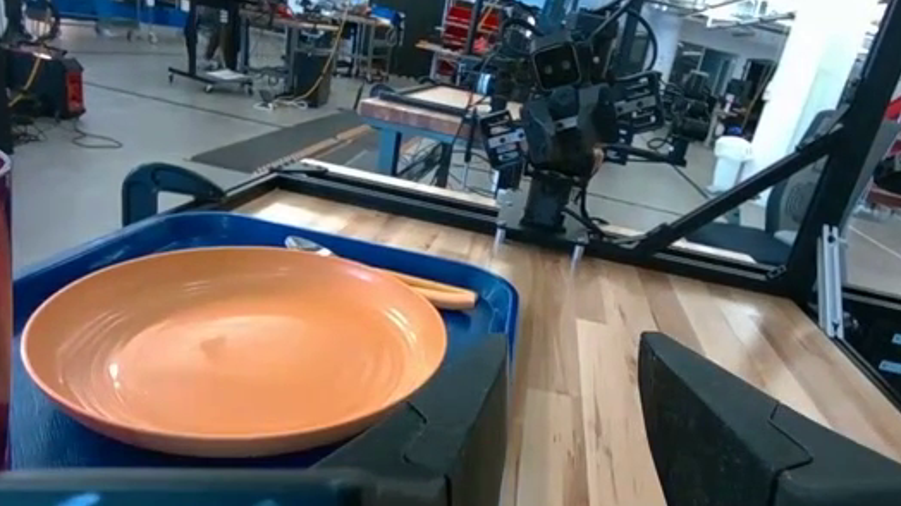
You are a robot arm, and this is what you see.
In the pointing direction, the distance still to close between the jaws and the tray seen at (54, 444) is 142 mm.
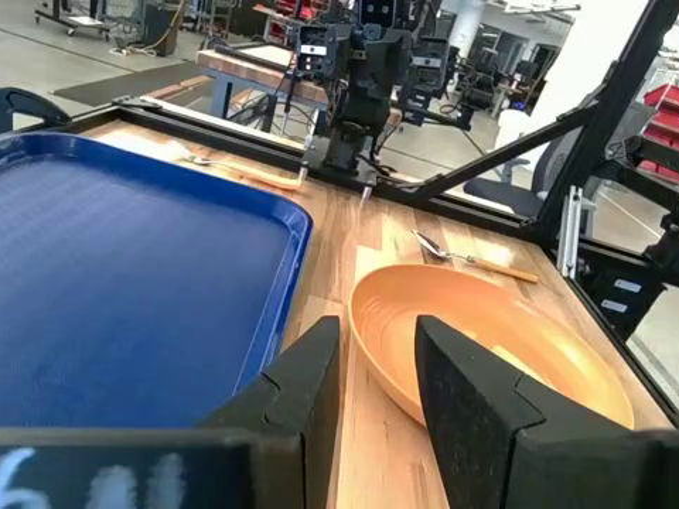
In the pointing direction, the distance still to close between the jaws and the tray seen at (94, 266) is 266 mm.
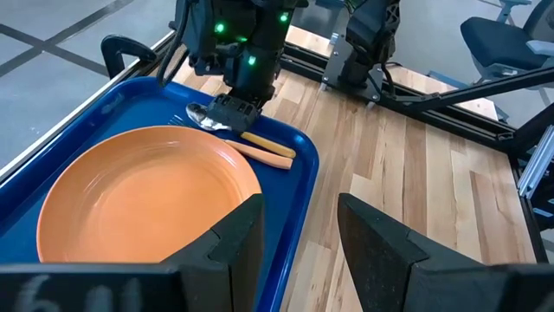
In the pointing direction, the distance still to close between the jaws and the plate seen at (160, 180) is 260 mm.
